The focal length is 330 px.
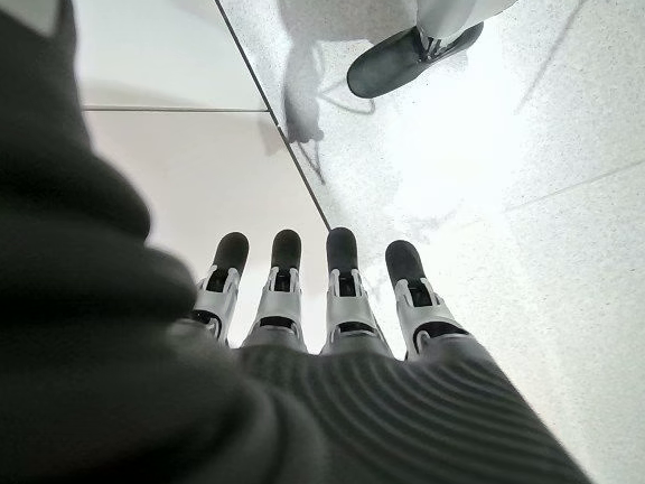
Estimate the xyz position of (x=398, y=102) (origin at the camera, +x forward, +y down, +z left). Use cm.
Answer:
(51.8, -21.0, -11.2)

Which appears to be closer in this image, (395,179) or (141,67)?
(141,67)

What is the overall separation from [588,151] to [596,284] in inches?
8.06

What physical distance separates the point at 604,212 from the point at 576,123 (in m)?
0.137

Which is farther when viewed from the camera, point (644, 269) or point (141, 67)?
point (644, 269)

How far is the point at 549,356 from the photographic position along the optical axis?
1.982 feet

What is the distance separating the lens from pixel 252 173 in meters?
0.351

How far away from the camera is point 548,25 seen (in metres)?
0.465

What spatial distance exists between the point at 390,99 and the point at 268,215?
0.299 metres

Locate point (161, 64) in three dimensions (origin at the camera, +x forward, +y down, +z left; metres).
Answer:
(0.274, -0.154, 0.139)

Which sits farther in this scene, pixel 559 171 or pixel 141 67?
pixel 559 171

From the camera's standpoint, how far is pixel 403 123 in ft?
1.724

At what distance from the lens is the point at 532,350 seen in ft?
1.986

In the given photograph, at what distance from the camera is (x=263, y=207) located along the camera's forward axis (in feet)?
1.133

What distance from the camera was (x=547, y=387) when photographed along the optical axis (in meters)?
0.621

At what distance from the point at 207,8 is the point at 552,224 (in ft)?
1.880

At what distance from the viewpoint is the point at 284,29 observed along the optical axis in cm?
50.5

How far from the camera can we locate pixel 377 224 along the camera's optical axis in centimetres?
57.9

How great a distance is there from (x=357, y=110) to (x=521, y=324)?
446mm

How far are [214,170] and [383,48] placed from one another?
1.063ft

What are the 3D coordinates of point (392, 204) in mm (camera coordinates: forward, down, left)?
(565, -62, -113)
